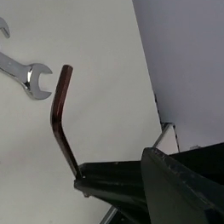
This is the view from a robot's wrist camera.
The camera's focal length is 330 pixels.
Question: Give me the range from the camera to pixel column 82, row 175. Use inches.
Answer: I'd say 8.1 in.

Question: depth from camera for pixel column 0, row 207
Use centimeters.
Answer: The depth is 37.9 cm.

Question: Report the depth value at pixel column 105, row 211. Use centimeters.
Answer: 57.3 cm or so.

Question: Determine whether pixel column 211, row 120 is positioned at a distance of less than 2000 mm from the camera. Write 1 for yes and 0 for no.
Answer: 1

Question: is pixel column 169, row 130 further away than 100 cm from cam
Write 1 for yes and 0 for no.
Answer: 0

